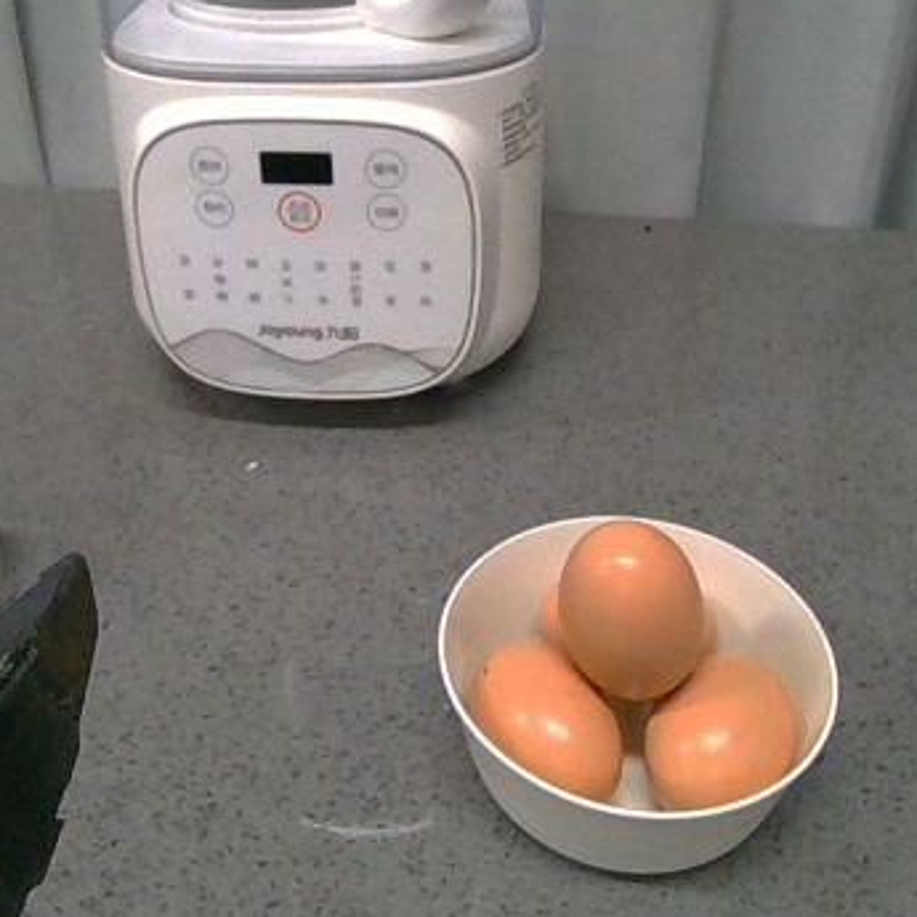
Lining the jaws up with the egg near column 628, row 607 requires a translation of 5.0 cm to the right and 14.5 cm down.
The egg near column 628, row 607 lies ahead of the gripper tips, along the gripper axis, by 14.8 cm.
